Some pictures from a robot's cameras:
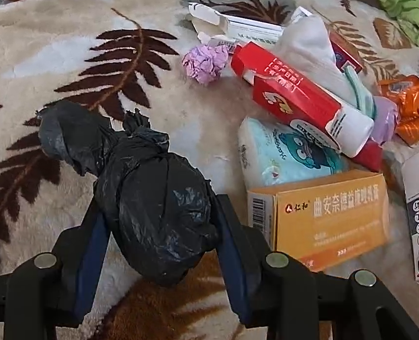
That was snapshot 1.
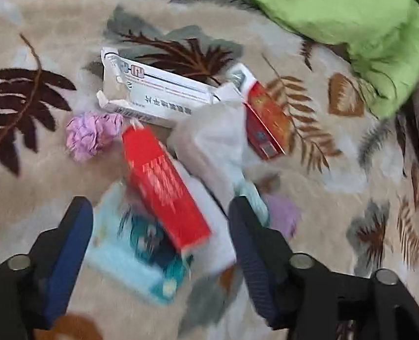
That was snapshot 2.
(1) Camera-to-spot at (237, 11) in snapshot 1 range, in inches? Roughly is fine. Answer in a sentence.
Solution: The spot at (237, 11) in snapshot 1 has a depth from the camera of 11 inches.
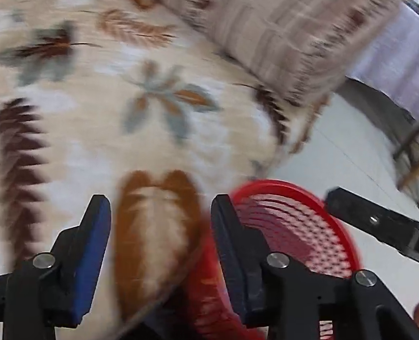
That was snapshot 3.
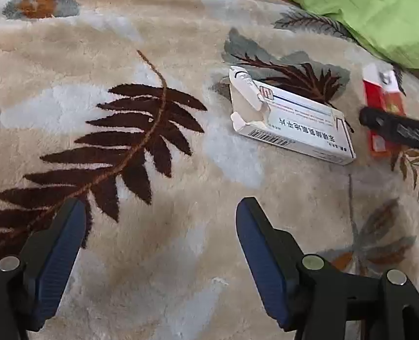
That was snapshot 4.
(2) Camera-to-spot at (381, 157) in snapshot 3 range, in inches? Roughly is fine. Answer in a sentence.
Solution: Seen from the camera, the spot at (381, 157) in snapshot 3 lies at a depth of 62 inches.
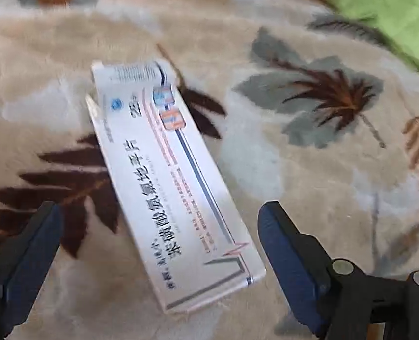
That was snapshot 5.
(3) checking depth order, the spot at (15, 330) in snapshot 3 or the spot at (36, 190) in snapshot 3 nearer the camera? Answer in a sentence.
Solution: For the spot at (15, 330) in snapshot 3 versus the spot at (36, 190) in snapshot 3, closer to the camera is the spot at (15, 330) in snapshot 3.
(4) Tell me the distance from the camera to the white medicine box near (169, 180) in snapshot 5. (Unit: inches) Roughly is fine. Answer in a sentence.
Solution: The white medicine box near (169, 180) in snapshot 5 sits 6 inches from the camera.
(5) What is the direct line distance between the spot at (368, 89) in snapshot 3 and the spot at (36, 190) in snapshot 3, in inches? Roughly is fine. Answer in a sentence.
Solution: Measured in 3D, the distance from the spot at (368, 89) in snapshot 3 to the spot at (36, 190) in snapshot 3 is 104 inches.
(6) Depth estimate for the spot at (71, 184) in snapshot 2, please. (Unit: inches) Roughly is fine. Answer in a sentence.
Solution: Relative to the camera, the spot at (71, 184) in snapshot 2 sits at a depth of 7 inches.
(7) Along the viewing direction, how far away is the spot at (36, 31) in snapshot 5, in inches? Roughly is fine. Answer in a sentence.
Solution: Seen from the camera, the spot at (36, 31) in snapshot 5 lies at a depth of 6 inches.
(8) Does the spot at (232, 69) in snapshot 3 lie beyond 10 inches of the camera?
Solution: Yep
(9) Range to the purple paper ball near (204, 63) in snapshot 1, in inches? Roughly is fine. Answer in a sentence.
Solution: The estimated depth of the purple paper ball near (204, 63) in snapshot 1 from the camera is 8 inches.
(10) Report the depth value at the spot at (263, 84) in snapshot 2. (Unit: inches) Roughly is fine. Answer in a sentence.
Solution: Measured from the camera, the spot at (263, 84) in snapshot 2 is 14 inches away.
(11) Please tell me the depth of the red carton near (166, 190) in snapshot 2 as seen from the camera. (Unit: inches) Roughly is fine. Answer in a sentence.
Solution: The scene depth at the red carton near (166, 190) in snapshot 2 is 6 inches.
